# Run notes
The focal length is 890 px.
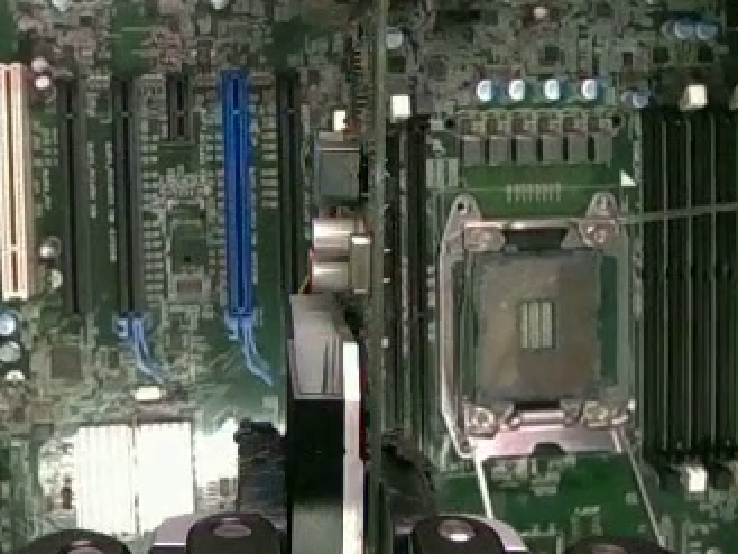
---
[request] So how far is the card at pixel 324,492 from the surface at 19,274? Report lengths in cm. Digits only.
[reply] 21.7
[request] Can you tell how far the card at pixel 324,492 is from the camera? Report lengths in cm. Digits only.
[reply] 13.4
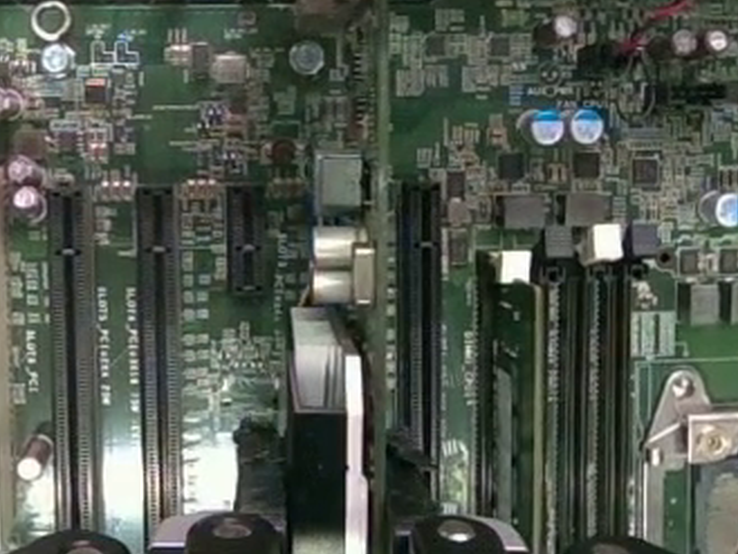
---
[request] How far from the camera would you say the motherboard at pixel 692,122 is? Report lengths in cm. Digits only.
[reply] 22.1
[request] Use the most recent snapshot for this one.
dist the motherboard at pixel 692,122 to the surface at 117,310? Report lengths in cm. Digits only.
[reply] 14.6
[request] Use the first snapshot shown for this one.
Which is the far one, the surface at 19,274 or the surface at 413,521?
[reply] surface at 19,274
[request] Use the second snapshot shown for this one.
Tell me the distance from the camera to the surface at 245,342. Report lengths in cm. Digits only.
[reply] 21.2
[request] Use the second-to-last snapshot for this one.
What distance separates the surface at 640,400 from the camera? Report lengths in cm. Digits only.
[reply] 36.8
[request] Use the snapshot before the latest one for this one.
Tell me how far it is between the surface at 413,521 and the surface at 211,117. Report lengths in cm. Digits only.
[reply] 23.4
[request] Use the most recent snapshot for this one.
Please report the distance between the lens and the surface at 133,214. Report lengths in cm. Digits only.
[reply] 20.4
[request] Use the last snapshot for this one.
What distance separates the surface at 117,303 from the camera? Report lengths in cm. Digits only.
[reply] 20.6
